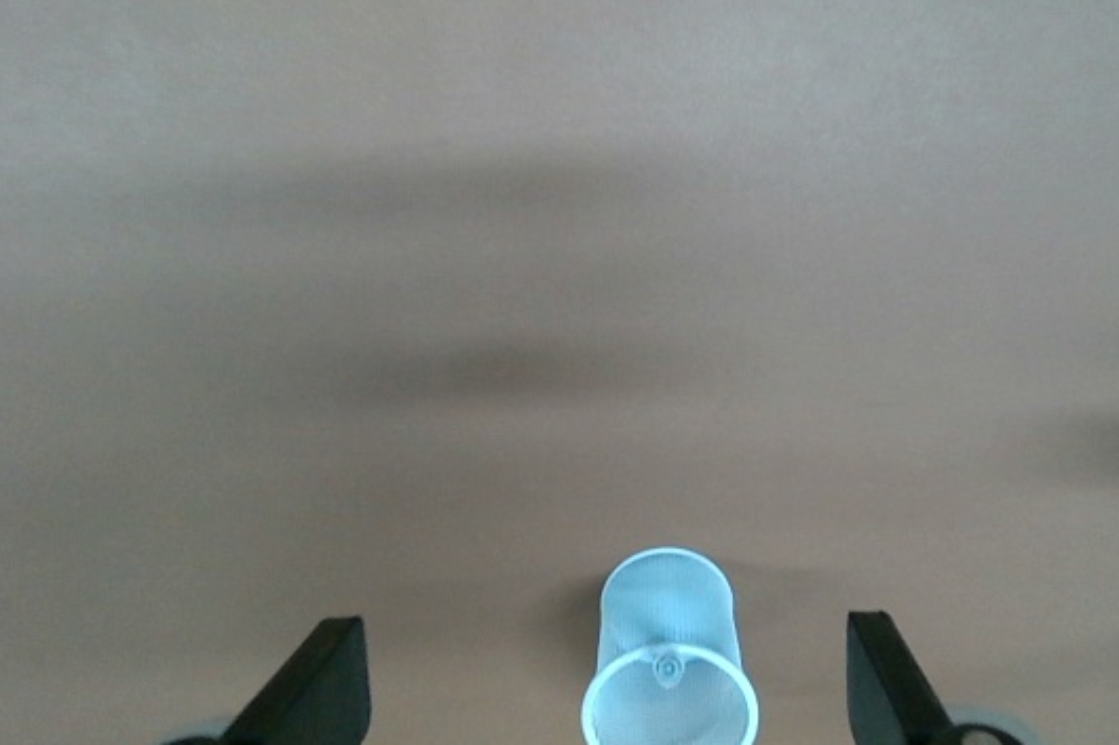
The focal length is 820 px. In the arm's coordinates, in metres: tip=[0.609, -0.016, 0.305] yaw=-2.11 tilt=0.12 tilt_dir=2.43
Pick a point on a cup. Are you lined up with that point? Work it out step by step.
Cup: pixel (670, 695)
Spot straight below the gripper: (647, 310)
Gap right in the image ≈ 0.011 m
Gap up in the image ≈ -0.230 m
Image right, in the arm's axes = (cos(yaw), sin(yaw)) = (cos(-2.11), sin(-2.11)) = (-0.513, -0.858)
Image up, in the arm's axes = (-sin(yaw), cos(yaw)) = (0.858, -0.513)
Move = gap right × image right + gap up × image up = 0.011 × (-0.513, -0.858) + (-0.230) × (0.858, -0.513) = (-0.203, 0.109) m
Target = tip + move = (0.609, -0.016) + (-0.203, 0.109) = (0.406, 0.093) m
Length of the move = √((-0.203)² + 0.109²) = 0.230 m
Lined up (within 0.02 m)? 0.230 ≥ 0.02, so no
